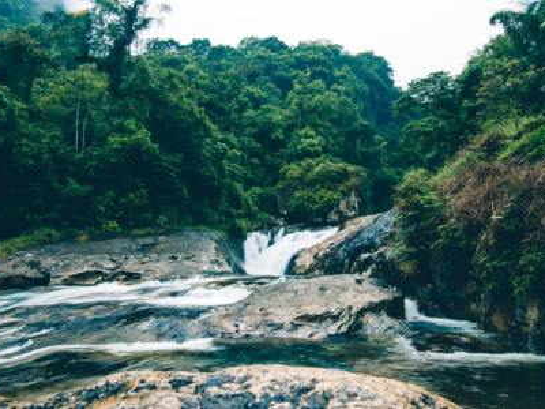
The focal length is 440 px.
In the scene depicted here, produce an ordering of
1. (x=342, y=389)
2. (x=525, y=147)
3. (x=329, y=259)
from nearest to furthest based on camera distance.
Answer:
1. (x=342, y=389)
2. (x=525, y=147)
3. (x=329, y=259)

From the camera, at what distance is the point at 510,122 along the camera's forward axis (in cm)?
1571

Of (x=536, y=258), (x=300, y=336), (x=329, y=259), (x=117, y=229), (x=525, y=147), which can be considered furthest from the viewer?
(x=117, y=229)

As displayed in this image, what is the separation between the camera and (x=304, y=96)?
4664 cm

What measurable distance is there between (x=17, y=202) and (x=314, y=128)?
29.1 m

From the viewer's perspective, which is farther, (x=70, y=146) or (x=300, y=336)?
(x=70, y=146)

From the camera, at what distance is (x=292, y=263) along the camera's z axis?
66.1 feet

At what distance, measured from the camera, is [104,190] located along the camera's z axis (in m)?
23.3

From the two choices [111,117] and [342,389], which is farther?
[111,117]

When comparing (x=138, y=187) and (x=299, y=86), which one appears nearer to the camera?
(x=138, y=187)

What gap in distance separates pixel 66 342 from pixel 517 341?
335 inches

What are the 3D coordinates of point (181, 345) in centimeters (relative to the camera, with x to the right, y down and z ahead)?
(-171, 267, 829)

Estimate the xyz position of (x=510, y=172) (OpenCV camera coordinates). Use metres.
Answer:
(5.06, -0.68, 9.13)

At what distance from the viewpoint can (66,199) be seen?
22.3 metres

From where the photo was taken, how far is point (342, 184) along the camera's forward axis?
33.9 m

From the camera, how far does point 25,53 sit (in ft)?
81.0

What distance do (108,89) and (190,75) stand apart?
64.5 ft

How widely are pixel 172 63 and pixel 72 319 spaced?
1850 inches

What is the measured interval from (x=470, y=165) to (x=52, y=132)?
21.2 meters

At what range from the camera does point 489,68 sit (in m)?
17.8

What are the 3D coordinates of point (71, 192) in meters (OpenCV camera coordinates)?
(-10.09, -0.58, 22.22)

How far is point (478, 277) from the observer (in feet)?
29.2

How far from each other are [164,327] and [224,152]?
21402mm
